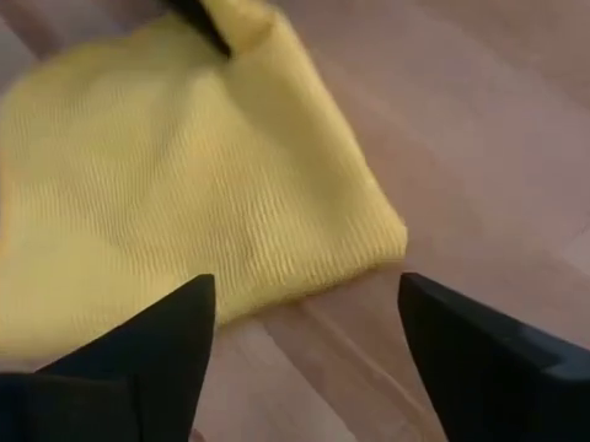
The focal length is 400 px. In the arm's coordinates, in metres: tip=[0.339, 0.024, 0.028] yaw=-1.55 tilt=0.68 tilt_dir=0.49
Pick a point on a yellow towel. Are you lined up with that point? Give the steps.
Yellow towel: pixel (183, 172)
Spot straight below the gripper: (337, 297)
Offset right in the image ≈ -0.060 m
Offset up in the image ≈ 0.050 m
Image right, in the arm's axes = (cos(yaw), sin(yaw)) = (cos(-1.55), sin(-1.55)) = (0.021, -1.000)
Image up, in the arm's axes = (-sin(yaw), cos(yaw)) = (1.000, 0.021)
Move = offset right · image right + offset up · image up = -0.060 · (0.021, -1.000) + 0.050 · (1.000, 0.021) = (0.049, 0.061) m
Target = tip + move = (0.339, 0.024) + (0.049, 0.061) = (0.388, 0.085) m
Length of the move = √(0.049² + 0.061²) = 0.078 m
Lined up (within 0.02 m)? 0.078 ≥ 0.02, so no
